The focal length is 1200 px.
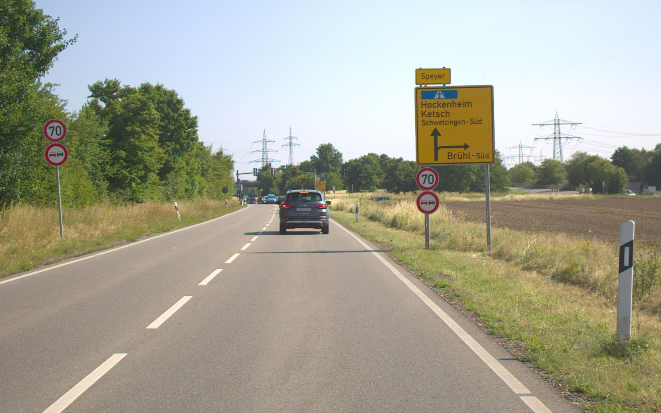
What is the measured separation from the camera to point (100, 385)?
367 inches

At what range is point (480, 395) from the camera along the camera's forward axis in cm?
890

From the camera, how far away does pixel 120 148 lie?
6438cm

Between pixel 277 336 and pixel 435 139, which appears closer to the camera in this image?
pixel 277 336

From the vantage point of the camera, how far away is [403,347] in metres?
11.7

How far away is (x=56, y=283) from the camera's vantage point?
19.4 metres

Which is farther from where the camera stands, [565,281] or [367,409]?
[565,281]

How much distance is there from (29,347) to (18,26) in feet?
80.4

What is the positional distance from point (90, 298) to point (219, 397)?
27.5ft

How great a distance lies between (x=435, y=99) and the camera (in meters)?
30.8

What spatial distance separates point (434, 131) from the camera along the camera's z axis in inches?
1209

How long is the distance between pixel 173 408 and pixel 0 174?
27.4m

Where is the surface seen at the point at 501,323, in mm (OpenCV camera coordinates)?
(1927, 1313, 13614)

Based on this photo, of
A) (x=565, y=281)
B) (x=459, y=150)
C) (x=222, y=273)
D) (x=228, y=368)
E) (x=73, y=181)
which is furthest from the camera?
(x=73, y=181)

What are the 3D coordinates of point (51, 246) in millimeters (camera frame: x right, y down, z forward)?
(-6653, 954, 28693)

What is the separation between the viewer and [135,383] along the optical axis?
371 inches

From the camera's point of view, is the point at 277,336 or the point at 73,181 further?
the point at 73,181

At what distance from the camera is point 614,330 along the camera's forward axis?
40.7ft

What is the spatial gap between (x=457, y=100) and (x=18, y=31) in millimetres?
13094

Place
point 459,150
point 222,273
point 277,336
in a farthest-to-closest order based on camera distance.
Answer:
1. point 459,150
2. point 222,273
3. point 277,336

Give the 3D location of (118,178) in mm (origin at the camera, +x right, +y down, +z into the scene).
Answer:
(-10979, -1430, 62423)

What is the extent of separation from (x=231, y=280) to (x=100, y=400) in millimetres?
11188

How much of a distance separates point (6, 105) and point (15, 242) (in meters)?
6.77
